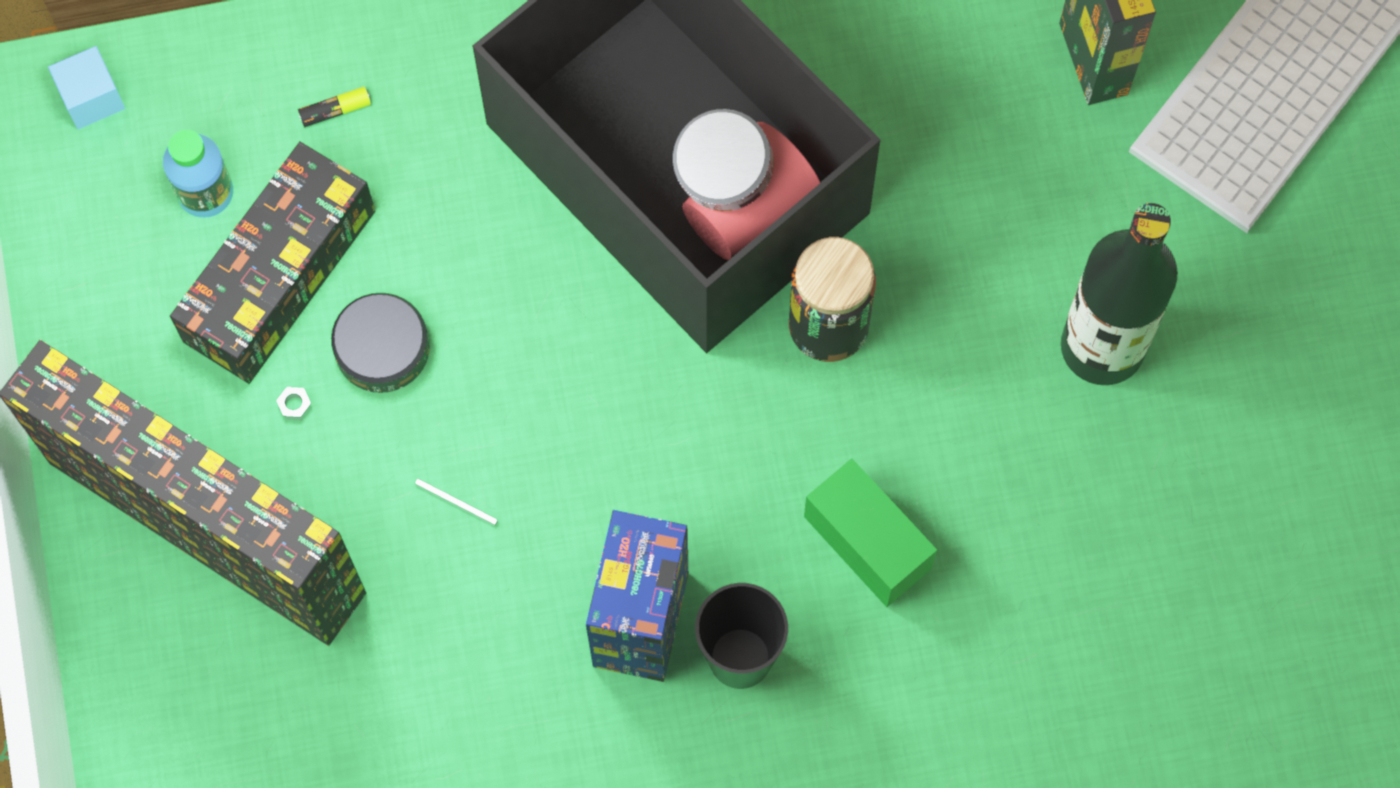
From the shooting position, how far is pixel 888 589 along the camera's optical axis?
8.101 feet

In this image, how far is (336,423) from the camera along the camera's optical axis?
8.449 feet

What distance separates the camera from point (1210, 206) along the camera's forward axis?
8.636 feet

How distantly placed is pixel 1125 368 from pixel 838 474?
0.901 ft

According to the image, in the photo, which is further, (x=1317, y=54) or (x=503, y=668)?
(x=1317, y=54)

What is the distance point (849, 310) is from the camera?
247.4 cm

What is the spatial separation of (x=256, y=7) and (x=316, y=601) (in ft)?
2.04

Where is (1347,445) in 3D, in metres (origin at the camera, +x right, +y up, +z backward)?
(0.571, -0.045, -2.567)

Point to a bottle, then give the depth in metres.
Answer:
(1121, 299), 2.398 metres

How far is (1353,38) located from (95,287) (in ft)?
3.83

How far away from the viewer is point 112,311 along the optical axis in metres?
2.61

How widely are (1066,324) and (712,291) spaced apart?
328 mm

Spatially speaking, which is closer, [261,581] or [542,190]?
[261,581]

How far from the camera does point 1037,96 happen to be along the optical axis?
267.2 centimetres

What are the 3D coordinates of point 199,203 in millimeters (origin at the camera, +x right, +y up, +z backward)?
(-448, 170, -2604)

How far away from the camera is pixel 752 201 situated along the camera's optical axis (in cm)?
253.8

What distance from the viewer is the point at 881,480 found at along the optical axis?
8.392ft
